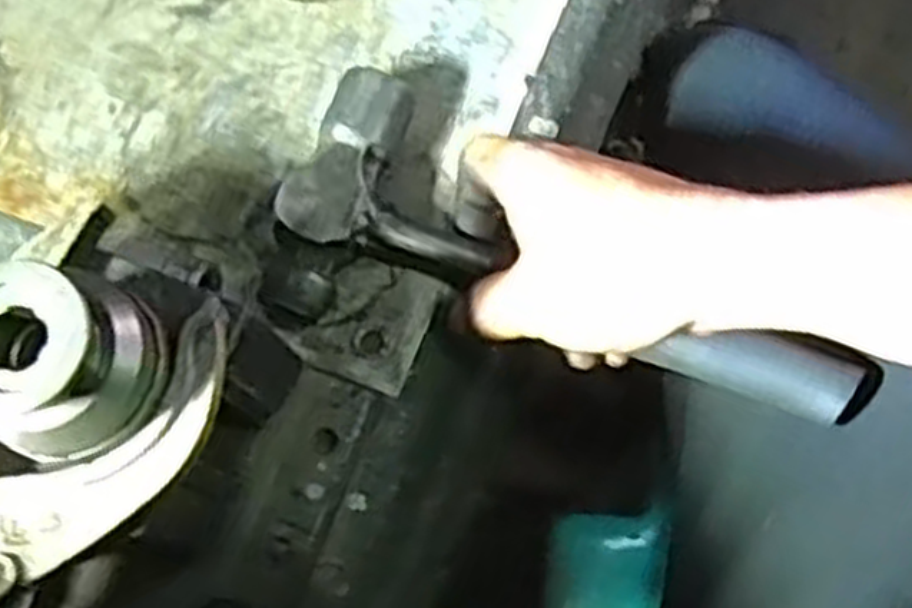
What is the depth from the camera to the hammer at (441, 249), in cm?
46.4
